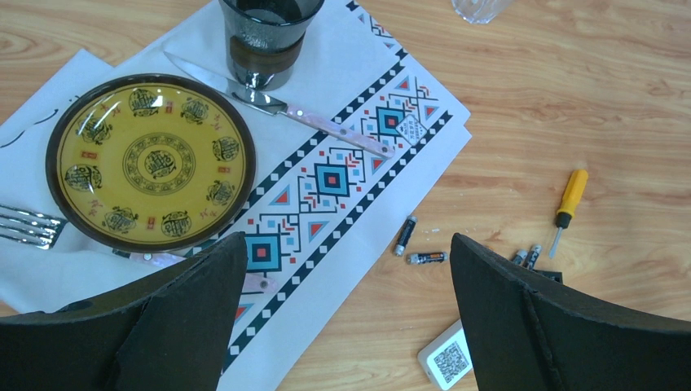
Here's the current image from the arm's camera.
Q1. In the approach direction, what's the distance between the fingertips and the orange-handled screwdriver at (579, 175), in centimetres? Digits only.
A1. 21.4

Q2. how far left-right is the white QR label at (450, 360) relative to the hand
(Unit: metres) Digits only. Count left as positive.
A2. -0.090

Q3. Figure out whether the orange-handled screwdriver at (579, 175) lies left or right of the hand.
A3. right

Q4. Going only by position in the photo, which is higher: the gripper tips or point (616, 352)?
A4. the gripper tips

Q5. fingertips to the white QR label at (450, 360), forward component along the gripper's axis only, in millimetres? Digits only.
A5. 5

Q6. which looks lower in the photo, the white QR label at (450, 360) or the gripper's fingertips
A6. the white QR label at (450, 360)

